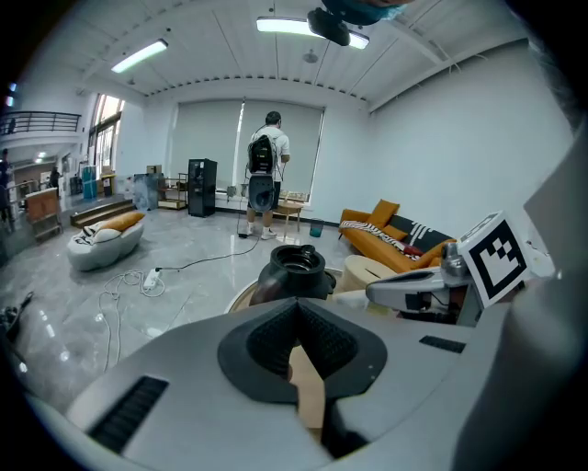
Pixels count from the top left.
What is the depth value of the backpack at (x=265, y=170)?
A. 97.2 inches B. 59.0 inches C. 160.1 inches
B. 59.0 inches
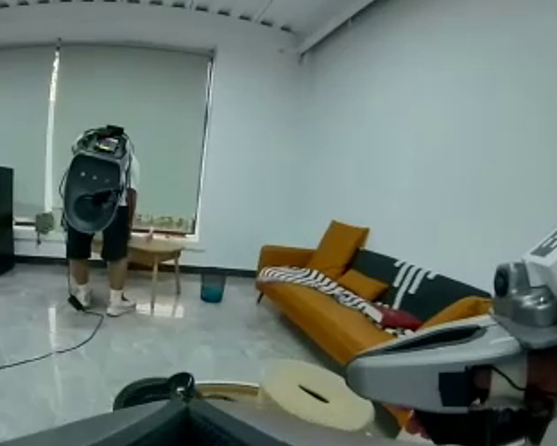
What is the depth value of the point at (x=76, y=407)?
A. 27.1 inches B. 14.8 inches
A. 27.1 inches
